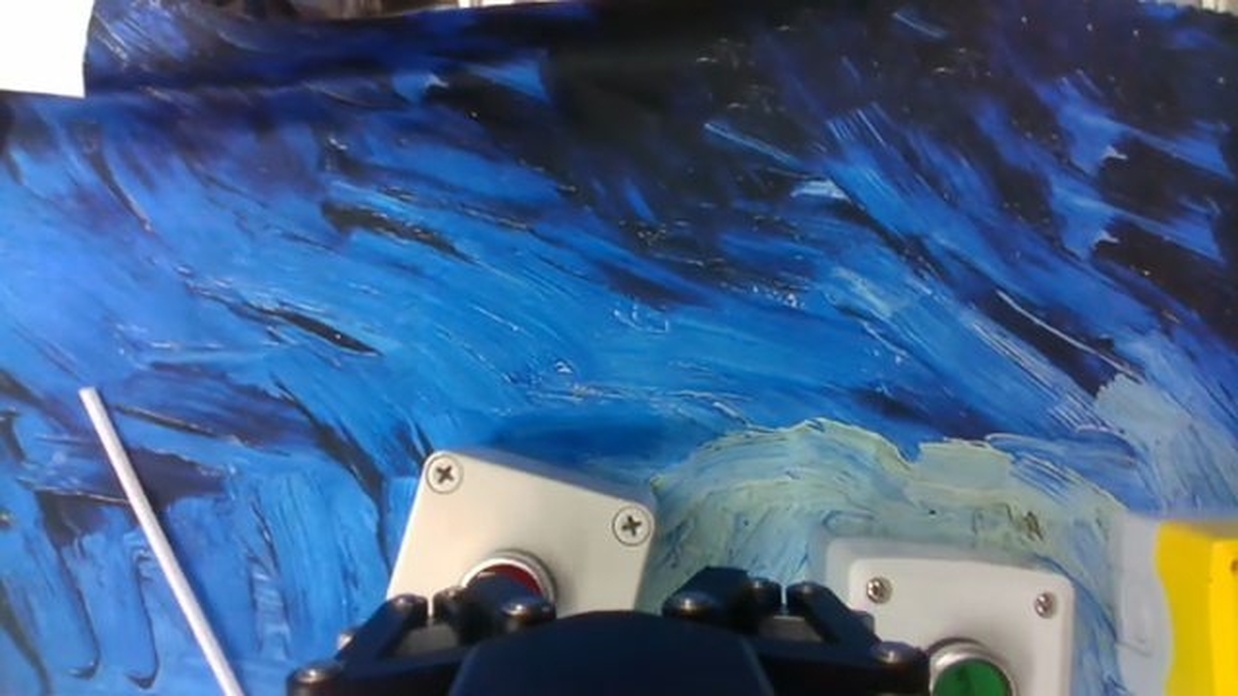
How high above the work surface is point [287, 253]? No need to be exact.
0 centimeters
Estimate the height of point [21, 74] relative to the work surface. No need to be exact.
3 centimeters
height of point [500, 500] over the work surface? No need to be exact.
8 centimeters
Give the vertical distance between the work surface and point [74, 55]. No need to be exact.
3 centimeters
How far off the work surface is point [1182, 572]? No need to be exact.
5 centimeters
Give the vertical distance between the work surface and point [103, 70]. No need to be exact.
3 centimeters
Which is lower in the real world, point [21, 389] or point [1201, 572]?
point [21, 389]
